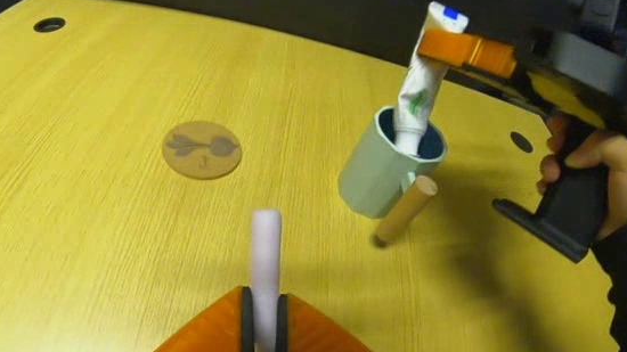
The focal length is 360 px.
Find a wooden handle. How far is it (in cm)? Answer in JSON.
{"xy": [405, 211], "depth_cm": 30.4}
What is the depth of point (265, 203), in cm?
36.7
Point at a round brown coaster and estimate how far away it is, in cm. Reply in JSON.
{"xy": [202, 148], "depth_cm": 39.8}
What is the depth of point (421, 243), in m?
0.370
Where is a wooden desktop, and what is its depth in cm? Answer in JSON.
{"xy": [31, 232], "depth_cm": 26.6}
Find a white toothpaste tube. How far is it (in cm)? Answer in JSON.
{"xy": [420, 87], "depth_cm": 29.4}
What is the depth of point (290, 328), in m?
0.112
